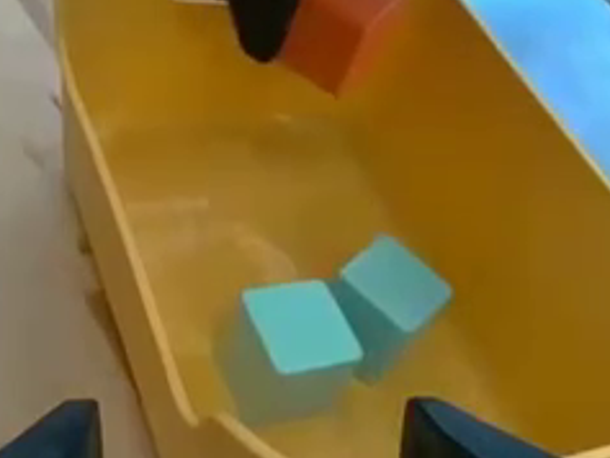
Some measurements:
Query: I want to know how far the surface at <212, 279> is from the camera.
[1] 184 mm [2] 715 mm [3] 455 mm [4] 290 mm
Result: 4
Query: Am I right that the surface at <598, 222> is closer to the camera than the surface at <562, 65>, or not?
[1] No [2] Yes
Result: 2
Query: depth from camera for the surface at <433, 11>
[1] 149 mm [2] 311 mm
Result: 2
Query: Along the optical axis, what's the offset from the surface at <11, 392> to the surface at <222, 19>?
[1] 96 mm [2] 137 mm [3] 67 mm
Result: 3
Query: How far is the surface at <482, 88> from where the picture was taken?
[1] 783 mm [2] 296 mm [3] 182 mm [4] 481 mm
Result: 2
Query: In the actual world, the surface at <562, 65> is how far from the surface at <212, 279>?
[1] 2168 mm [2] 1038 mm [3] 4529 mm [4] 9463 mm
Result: 1
